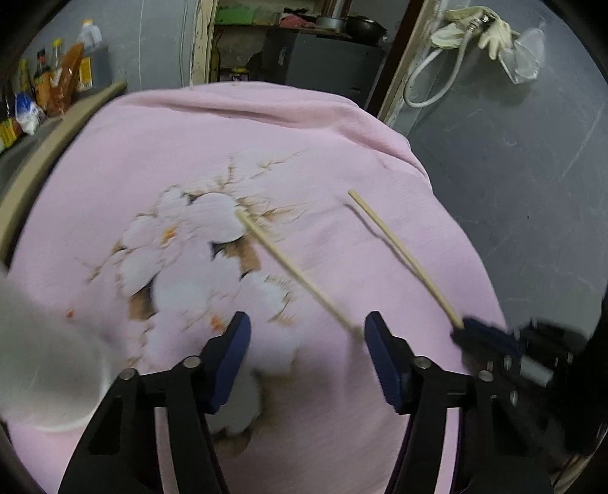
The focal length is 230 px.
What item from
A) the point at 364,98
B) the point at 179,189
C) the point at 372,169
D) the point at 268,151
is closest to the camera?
the point at 179,189

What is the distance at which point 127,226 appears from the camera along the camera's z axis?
0.454 feet

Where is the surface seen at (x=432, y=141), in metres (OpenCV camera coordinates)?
(0.495, -0.448, 0.734)

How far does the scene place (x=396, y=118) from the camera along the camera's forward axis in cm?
77.2

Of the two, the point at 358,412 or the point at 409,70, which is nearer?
the point at 358,412

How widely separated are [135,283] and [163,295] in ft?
0.080

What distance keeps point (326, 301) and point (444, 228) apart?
0.508ft

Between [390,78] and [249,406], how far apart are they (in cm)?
103.8

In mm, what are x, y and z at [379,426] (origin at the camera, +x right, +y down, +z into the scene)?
(44, 100, 105)

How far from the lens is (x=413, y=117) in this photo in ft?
2.507

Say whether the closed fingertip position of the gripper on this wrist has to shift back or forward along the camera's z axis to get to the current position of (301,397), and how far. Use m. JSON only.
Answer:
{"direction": "back", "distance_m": 0.021}

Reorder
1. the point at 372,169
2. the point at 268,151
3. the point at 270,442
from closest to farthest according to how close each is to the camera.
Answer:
the point at 270,442 → the point at 268,151 → the point at 372,169

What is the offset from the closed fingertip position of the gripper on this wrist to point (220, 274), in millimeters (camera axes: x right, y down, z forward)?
(-52, -24, 6)

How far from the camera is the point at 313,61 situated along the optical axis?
788 mm

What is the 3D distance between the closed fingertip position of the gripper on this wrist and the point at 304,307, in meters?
0.011

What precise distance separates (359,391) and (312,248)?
0.332 feet

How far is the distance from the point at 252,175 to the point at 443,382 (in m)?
0.200

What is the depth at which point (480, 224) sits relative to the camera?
61.2cm

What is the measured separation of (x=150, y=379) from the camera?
6.3 centimetres

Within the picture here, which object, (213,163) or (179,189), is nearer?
(179,189)

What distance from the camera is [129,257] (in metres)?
0.126

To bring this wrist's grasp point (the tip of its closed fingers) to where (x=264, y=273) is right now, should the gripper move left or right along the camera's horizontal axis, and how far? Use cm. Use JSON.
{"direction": "left", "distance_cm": 2.6}

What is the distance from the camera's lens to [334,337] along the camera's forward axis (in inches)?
5.26

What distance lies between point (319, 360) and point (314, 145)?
0.222 meters

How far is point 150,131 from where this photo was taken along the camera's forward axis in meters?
0.201

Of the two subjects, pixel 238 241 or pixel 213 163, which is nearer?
pixel 238 241

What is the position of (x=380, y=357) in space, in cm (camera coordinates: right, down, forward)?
(3.2, 4.3, 9.1)
